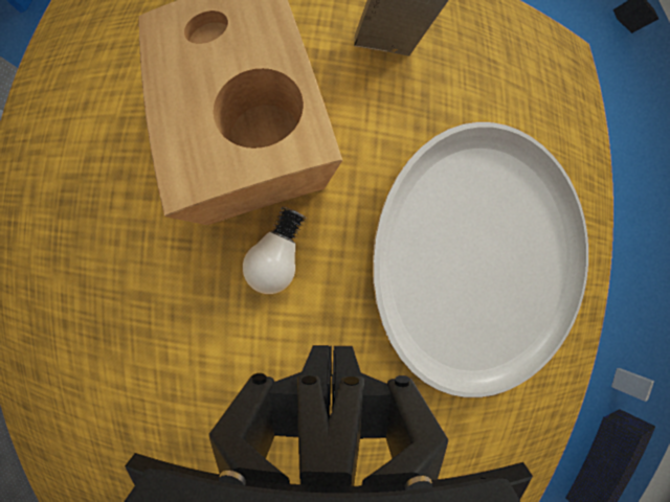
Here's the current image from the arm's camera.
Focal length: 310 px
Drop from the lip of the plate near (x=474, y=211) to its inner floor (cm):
1.3
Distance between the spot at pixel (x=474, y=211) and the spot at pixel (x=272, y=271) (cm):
12.2
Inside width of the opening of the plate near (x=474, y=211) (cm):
16.4
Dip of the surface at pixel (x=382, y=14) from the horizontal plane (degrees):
90
